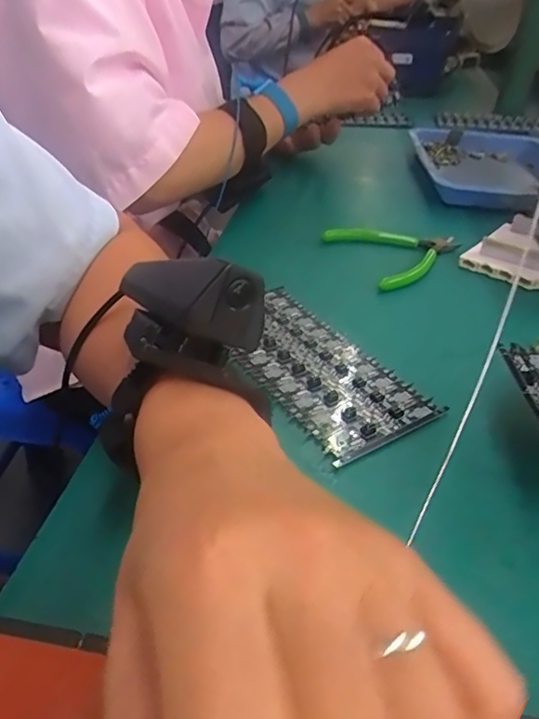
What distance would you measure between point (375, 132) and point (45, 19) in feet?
1.68

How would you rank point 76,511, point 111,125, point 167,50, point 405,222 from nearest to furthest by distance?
point 76,511 → point 111,125 → point 167,50 → point 405,222

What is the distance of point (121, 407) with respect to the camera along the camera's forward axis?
21.7cm

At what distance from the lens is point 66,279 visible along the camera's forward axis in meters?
0.29

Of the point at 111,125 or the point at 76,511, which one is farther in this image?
the point at 111,125

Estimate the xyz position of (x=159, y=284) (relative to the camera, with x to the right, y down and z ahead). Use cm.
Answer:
(-4.1, -2.8, 20.9)

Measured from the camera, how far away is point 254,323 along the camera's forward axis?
0.20 metres

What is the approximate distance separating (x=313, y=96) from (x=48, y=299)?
18.16 inches

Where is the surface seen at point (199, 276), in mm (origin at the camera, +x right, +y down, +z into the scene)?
(-25, -29, 198)

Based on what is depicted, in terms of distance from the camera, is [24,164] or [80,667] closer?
[80,667]

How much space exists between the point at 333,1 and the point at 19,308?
1.47m

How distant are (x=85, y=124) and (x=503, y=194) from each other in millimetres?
387

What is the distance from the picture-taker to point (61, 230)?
283mm

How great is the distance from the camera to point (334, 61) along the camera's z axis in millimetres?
621

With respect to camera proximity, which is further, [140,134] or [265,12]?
[265,12]

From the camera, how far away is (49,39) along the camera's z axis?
417mm

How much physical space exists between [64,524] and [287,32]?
4.670 feet

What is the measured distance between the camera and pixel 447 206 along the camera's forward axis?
1.929 ft

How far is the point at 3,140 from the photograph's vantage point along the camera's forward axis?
25.8cm

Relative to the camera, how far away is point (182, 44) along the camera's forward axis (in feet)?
1.74

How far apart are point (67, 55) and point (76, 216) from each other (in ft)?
0.66

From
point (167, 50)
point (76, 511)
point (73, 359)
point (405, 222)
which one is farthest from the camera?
point (405, 222)

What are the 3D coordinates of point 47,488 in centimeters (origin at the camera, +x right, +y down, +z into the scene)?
(-46.7, 27.1, 118.5)
